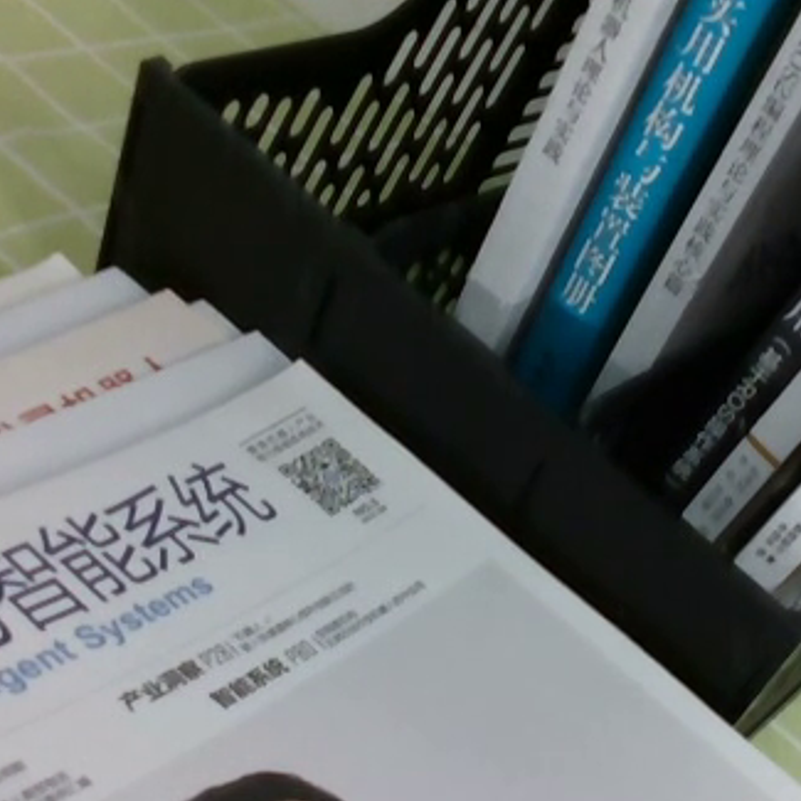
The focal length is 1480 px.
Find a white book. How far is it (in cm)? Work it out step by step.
Pixel: (622, 30)
Endpoints: (531, 142), (596, 172)
Size in the image = √((596 − 531)² + (172 − 142)²) = 72 px
Physical size ≈ 2.0 cm
Distance = focal length × physical size / size in the image = 1480 × 2.0 / 72 = 41.1 cm
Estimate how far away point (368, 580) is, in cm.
37.0
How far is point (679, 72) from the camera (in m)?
0.384
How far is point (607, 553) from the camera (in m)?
0.383
